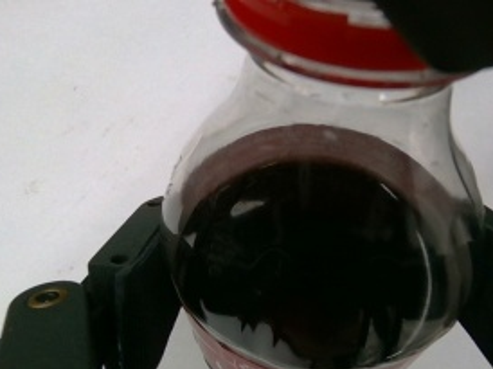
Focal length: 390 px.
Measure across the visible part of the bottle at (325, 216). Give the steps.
Physical span: about 6.5 cm
Opposite edges: (164, 216), (481, 216)
Apparent span = 481 - 164 = 317 px
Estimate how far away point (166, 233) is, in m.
0.081
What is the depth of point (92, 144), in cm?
25.5
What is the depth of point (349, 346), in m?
0.071
